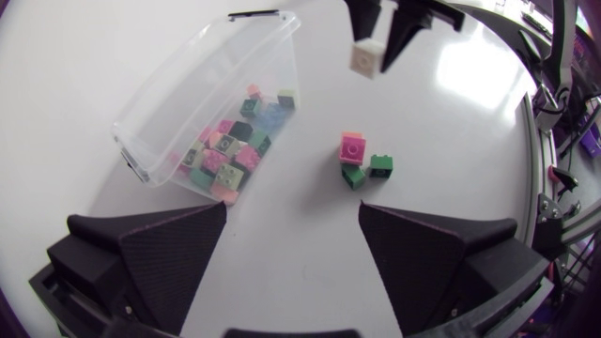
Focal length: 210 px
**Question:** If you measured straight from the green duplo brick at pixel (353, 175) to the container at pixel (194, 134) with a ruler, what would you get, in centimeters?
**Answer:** around 19.8 cm

